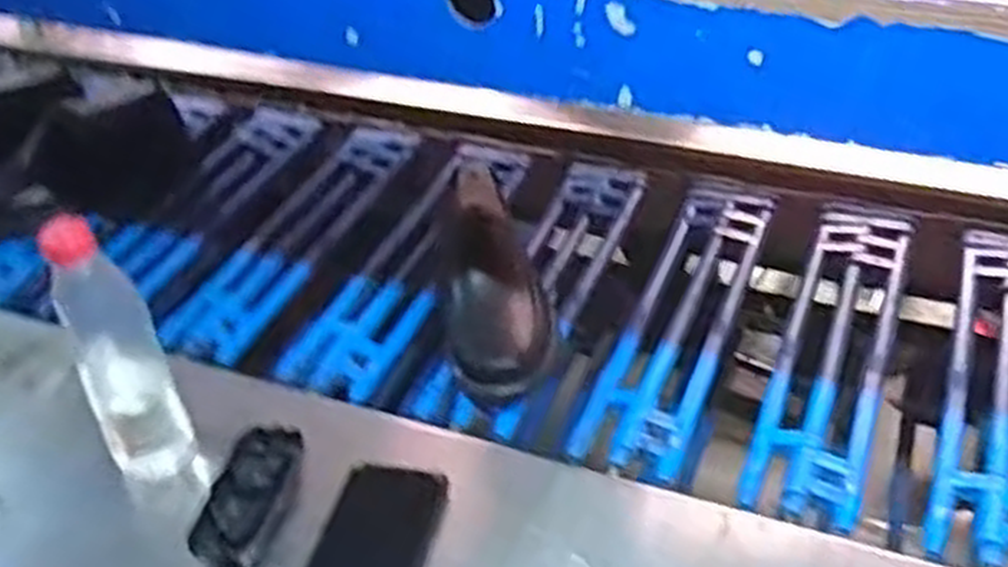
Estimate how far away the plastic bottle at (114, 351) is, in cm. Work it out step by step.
Opposite edges: (54, 216), (186, 522)
Physical size: about 24.7 cm
Size in pixels = sqrt((186 - 54)^2 + (522 - 216)^2) = 333 px
Focal length: about 1020 px
Depth = focal length * physical size / size in pixels = 1020 * 24.7 / 333 = 75.7 cm
